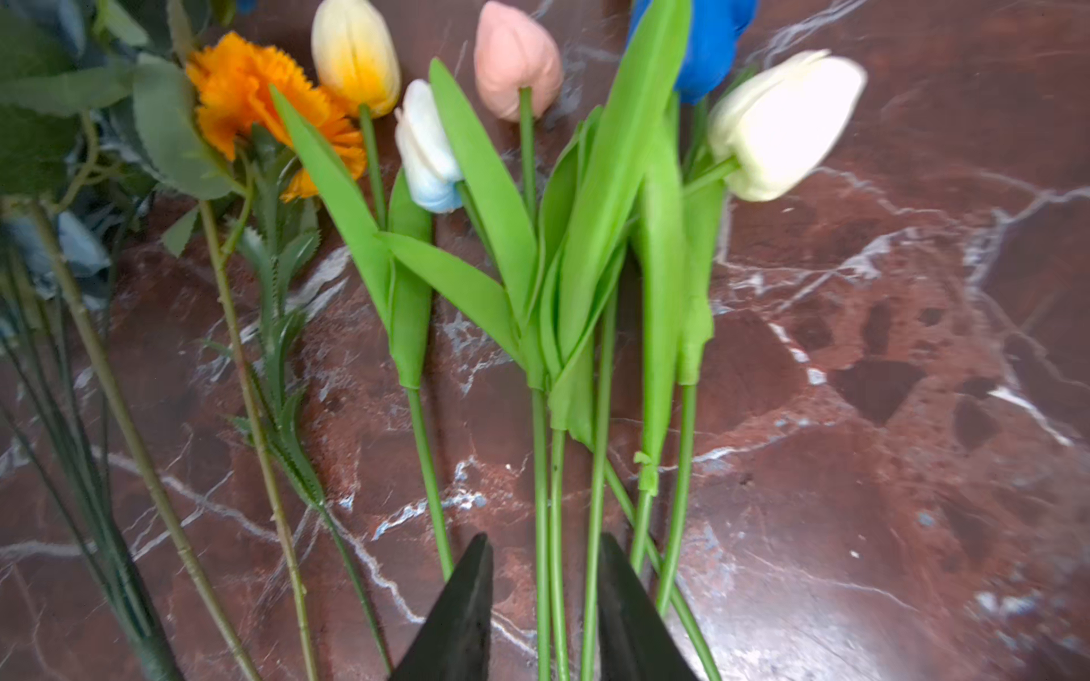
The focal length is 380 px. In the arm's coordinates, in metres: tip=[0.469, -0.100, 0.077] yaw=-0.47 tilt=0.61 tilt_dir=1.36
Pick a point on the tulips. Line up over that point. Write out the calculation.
Tulips: pixel (597, 235)
Going straight down, the gripper lands at: (564, 498)
Error right in the image ~ 0.015 m
Error up in the image ~ 0.083 m
Image right, in the arm's axes = (cos(yaw), sin(yaw)) = (cos(-0.47), sin(-0.47)) = (0.892, -0.453)
Image up, in the arm's axes = (-sin(yaw), cos(yaw)) = (0.453, 0.892)
Move = error right * image right + error up * image up = 0.015 * (0.892, -0.453) + 0.083 * (0.453, 0.892) = (0.051, 0.067) m
Goal = tip + move = (0.469, -0.100) + (0.051, 0.067) = (0.520, -0.033) m
Length of the move = sqrt(0.051**2 + 0.067**2) = 0.084 m
Lined up before the move (within 0.02 m)? 0.084 >= 0.02, so no
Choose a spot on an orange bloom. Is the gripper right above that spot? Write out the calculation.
Orange bloom: pixel (252, 100)
Going straight down, the gripper lands at: (564, 498)
Error right in the image ~ -0.110 m
Error up in the image ~ 0.138 m
Image right, in the arm's axes = (cos(yaw), sin(yaw)) = (cos(-0.47), sin(-0.47)) = (0.892, -0.453)
Image up, in the arm's axes = (-sin(yaw), cos(yaw)) = (0.453, 0.892)
Move = error right * image right + error up * image up = -0.110 * (0.892, -0.453) + 0.138 * (0.453, 0.892) = (-0.036, 0.173) m
Goal = tip + move = (0.469, -0.100) + (-0.036, 0.173) = (0.433, 0.073) m
Length of the move = sqrt((-0.036)**2 + 0.173**2) = 0.177 m
Lined up (within 0.02 m)? 0.177 >= 0.02, so no
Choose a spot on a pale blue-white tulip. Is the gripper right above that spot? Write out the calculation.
Pale blue-white tulip: pixel (427, 154)
Going straight down, the gripper lands at: (564, 498)
Error right in the image ~ -0.049 m
Error up in the image ~ 0.123 m
Image right, in the arm's axes = (cos(yaw), sin(yaw)) = (cos(-0.47), sin(-0.47)) = (0.892, -0.453)
Image up, in the arm's axes = (-sin(yaw), cos(yaw)) = (0.453, 0.892)
Move = error right * image right + error up * image up = -0.049 * (0.892, -0.453) + 0.123 * (0.453, 0.892) = (0.012, 0.132) m
Goal = tip + move = (0.469, -0.100) + (0.012, 0.132) = (0.481, 0.032) m
Length of the move = sqrt(0.012**2 + 0.132**2) = 0.133 m
Lined up (within 0.02 m)? 0.133 >= 0.02, so no
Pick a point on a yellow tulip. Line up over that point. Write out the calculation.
Yellow tulip: pixel (354, 52)
Going straight down, the gripper lands at: (564, 498)
Error right in the image ~ -0.084 m
Error up in the image ~ 0.169 m
Image right, in the arm's axes = (cos(yaw), sin(yaw)) = (cos(-0.47), sin(-0.47)) = (0.892, -0.453)
Image up, in the arm's axes = (-sin(yaw), cos(yaw)) = (0.453, 0.892)
Move = error right * image right + error up * image up = -0.084 * (0.892, -0.453) + 0.169 * (0.453, 0.892) = (0.002, 0.189) m
Goal = tip + move = (0.469, -0.100) + (0.002, 0.189) = (0.471, 0.089) m
Length of the move = sqrt(0.002**2 + 0.189**2) = 0.189 m
Lined up before the move (within 0.02 m)? 0.189 >= 0.02, so no
